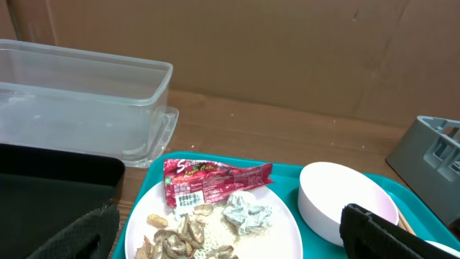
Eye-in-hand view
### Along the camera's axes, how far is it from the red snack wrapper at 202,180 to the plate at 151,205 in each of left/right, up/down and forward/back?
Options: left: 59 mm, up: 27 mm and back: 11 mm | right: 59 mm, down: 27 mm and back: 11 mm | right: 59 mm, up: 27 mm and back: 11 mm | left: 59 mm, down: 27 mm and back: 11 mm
left: 59 mm, down: 27 mm and back: 11 mm

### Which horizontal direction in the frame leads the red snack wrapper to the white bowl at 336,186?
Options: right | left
right

